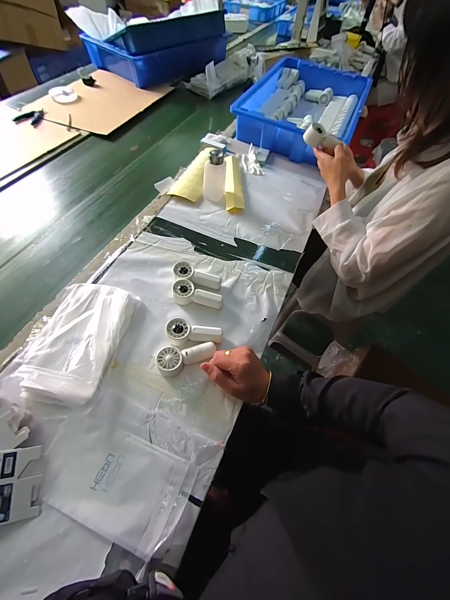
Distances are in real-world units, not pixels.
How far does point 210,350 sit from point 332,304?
1.652ft

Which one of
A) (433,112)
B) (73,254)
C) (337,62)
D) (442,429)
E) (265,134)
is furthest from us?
(337,62)

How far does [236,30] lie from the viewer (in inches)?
65.09

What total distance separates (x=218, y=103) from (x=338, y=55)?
816mm

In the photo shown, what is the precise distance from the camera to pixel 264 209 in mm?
735

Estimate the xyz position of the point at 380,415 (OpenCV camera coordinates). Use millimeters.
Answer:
(210, 156, 332)

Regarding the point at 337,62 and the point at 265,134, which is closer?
the point at 265,134

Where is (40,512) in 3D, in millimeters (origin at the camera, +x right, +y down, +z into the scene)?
(-257, 296, 343)

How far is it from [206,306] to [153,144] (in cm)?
71.8

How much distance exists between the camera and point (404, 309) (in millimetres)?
1314

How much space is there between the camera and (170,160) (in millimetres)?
910

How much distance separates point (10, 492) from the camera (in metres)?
0.339

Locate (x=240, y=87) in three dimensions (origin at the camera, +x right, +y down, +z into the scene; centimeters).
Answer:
(7.7, -104.6, 121.2)

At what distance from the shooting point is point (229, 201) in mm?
719

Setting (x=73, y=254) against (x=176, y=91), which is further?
(x=176, y=91)

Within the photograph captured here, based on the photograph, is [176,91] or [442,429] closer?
[442,429]

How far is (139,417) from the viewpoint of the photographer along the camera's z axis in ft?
1.353

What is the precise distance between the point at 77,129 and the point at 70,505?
111.3 cm

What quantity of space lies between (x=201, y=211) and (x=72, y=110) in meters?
0.790

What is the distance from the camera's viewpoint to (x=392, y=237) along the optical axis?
0.512m

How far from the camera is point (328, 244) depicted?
0.649 meters

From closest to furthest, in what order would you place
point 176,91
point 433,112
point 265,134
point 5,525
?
point 5,525 → point 433,112 → point 265,134 → point 176,91

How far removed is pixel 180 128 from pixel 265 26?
5.199 feet
